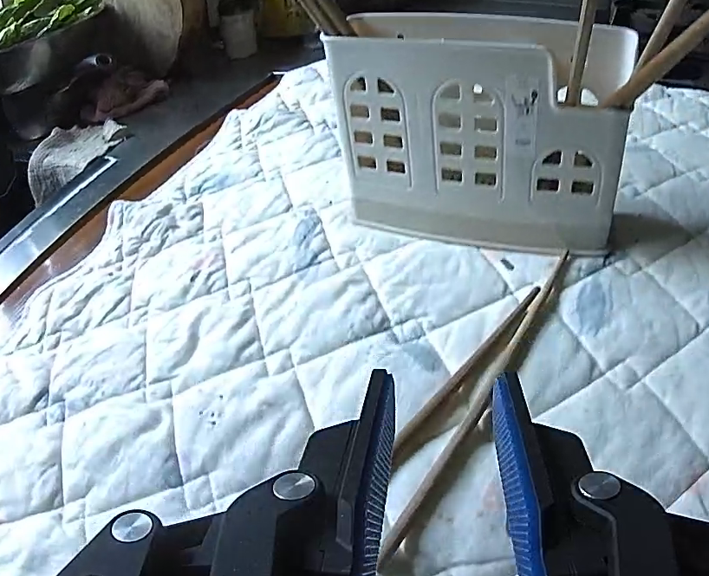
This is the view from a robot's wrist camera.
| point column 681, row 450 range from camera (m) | 0.22 |
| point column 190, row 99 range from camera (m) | 0.74 |
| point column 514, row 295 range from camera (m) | 0.32 |
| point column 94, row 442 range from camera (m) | 0.28 |
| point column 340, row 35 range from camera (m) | 0.30 |
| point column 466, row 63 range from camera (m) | 0.28 |
